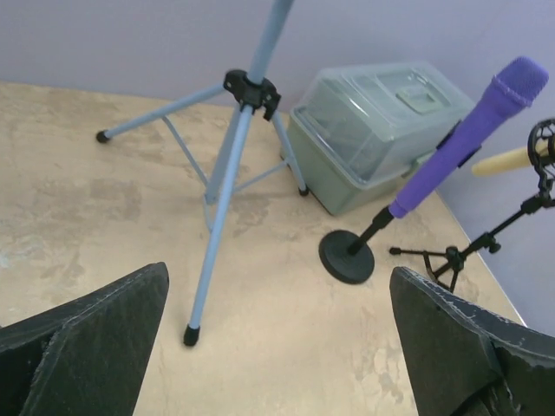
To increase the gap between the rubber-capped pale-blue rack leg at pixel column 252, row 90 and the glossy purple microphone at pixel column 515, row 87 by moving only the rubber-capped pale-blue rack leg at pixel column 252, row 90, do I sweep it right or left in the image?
left

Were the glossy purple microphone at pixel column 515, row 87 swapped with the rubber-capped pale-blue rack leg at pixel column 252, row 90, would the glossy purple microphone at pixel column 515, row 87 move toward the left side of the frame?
yes

